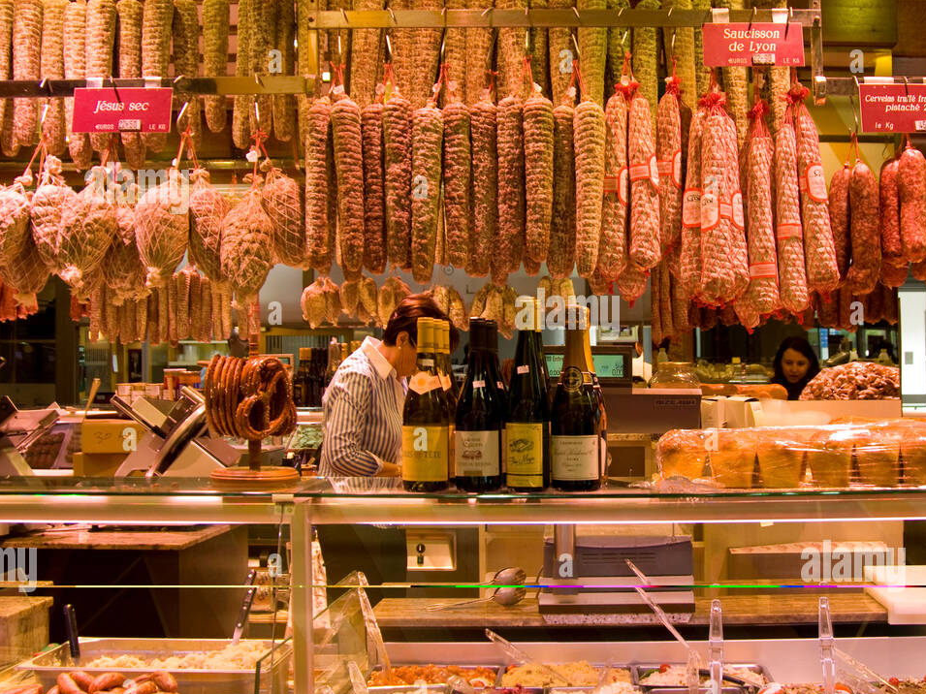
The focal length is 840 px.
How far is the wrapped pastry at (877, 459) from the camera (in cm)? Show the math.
Endpoints: (877, 425), (877, 486)
Real size ≈ 17.6 cm
Apparent size = 486 − 425 = 61 px
Distance from the camera = focal length × real size ÷ apparent size = 840 × 17.6 ÷ 61 = 242.4 cm
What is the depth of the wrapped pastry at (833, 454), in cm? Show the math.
Endpoints: (830, 429), (830, 487)
Real size ≈ 16.6 cm
Apparent size = 487 − 429 = 58 px
Distance from the camera = focal length × real size ÷ apparent size = 840 × 16.6 ÷ 58 = 240.4 cm
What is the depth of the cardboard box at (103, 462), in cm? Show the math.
Endpoints: (72, 458), (125, 460)
Real size ≈ 32.4 cm
Apparent size = √((125 − 72)² + (460 − 458)²) = 53 px
Distance from the camera = focal length × real size ÷ apparent size = 840 × 32.4 ÷ 53 = 513.5 cm
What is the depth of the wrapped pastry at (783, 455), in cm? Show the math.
Endpoints: (783, 429), (783, 488)
Real size ≈ 17.1 cm
Apparent size = 488 − 429 = 59 px
Distance from the camera = focal length × real size ÷ apparent size = 840 × 17.1 ÷ 59 = 243.5 cm
